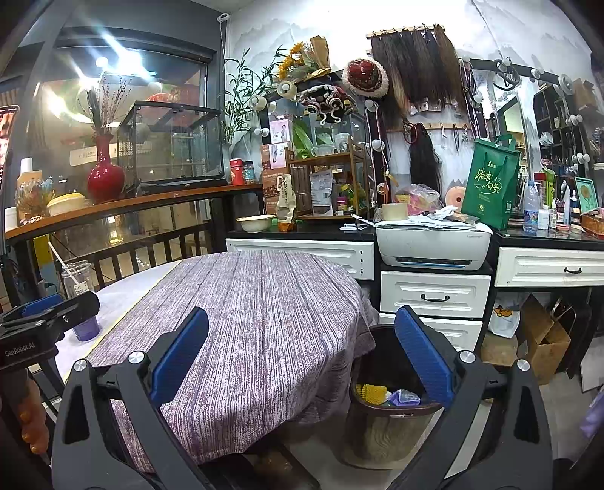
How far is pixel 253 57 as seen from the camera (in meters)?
1.234

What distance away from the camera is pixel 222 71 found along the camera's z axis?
1.395m

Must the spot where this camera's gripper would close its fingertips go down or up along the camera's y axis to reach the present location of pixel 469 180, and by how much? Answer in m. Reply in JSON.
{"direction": "up", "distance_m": 0.285}

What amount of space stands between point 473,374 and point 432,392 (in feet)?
0.063

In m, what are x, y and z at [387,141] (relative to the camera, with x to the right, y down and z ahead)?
(0.422, -0.513, 1.024)

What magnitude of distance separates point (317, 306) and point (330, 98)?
3.374 ft

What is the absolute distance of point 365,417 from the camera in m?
0.370

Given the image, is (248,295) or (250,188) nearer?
(248,295)

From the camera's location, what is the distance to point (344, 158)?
3.297ft

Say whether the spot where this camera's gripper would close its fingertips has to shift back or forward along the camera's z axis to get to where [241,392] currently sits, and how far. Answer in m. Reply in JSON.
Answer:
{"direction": "forward", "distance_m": 0.088}

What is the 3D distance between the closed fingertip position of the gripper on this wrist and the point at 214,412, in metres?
0.179

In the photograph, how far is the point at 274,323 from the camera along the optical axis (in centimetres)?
36.5

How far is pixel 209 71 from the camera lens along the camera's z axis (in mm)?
1453

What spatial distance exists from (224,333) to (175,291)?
27.1cm

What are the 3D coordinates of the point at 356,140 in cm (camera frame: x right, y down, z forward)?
(27.2, -53.2, 108.9)

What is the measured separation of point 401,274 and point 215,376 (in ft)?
2.348

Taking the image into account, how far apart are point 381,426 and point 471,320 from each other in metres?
0.584

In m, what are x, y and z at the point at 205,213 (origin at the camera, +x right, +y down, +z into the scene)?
(-0.804, -0.249, 1.776)

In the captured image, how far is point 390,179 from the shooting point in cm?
102.4

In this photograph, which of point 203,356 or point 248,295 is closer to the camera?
point 203,356

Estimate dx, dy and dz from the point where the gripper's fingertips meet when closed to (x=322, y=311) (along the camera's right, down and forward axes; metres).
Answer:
(0.033, 0.081, 0.265)

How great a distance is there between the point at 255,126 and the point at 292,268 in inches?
47.90

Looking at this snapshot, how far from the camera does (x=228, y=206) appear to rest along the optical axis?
169.3cm

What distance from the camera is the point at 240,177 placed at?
1306mm

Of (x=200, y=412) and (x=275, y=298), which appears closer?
(x=200, y=412)

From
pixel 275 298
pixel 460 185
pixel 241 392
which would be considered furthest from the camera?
pixel 460 185

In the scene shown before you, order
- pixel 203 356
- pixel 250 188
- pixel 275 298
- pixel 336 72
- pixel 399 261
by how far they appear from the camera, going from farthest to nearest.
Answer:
pixel 250 188, pixel 336 72, pixel 399 261, pixel 275 298, pixel 203 356
